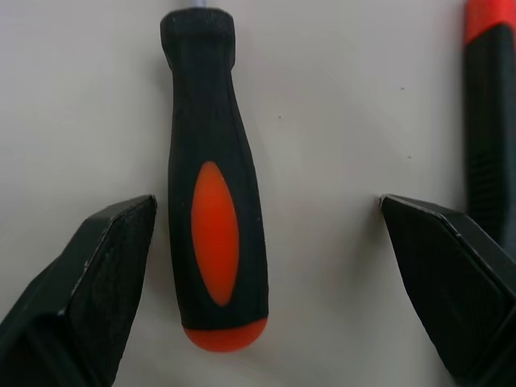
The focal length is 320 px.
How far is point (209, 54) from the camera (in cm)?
9.6
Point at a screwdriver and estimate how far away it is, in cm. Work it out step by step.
Position in the image: (218, 239)
Edge pixels: (169, 179), (255, 172)
Span in the image = √((255 - 169)² + (179 - 172)²) = 86 px
Real span ≈ 2.5 cm
Depth = focal length · real span / span in the image = 320 · 2.5 / 86 = 9.3 cm
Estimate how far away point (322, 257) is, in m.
0.105
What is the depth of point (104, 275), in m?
0.063
